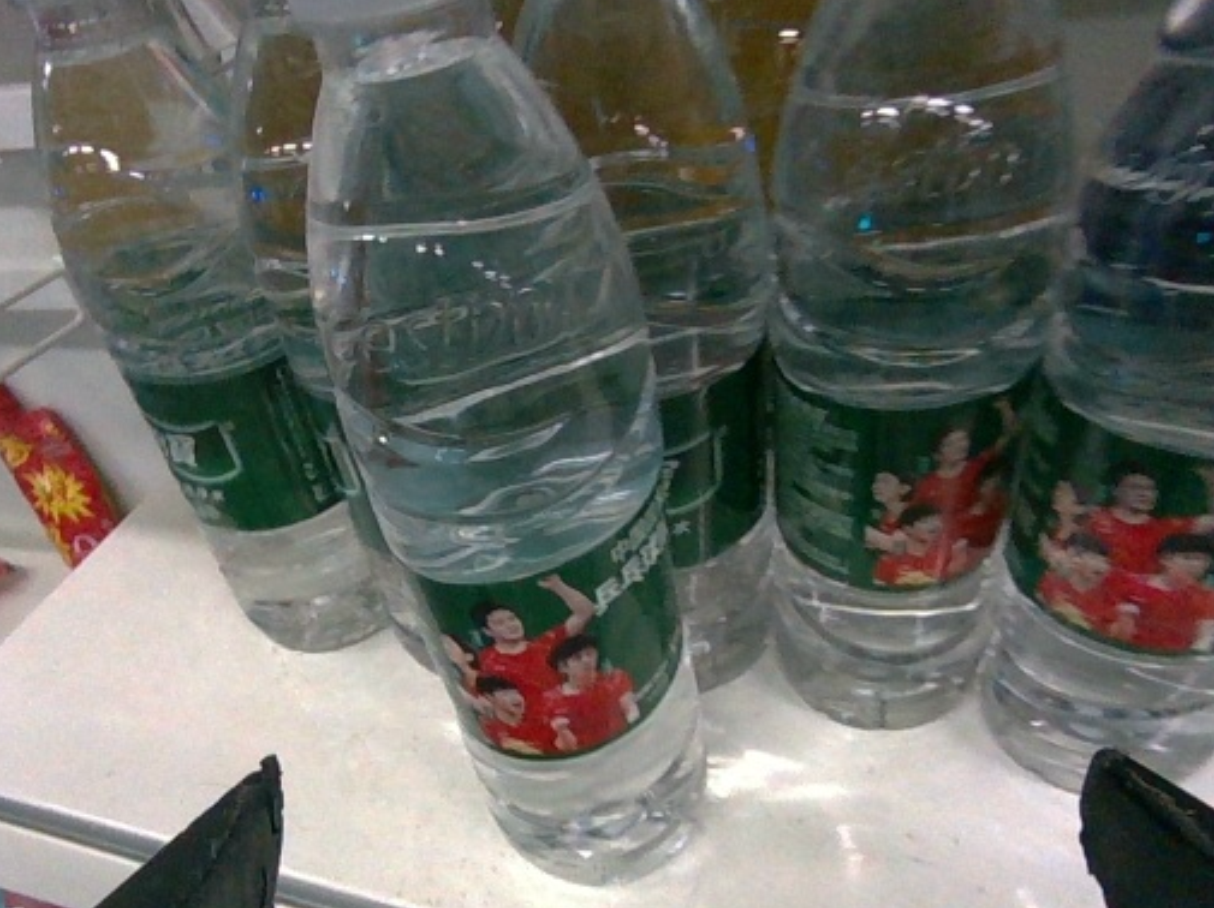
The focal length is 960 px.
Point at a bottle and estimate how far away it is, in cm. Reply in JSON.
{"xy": [924, 150], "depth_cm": 18.1}
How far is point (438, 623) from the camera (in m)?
0.20
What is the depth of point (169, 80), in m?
0.23
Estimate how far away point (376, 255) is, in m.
0.16
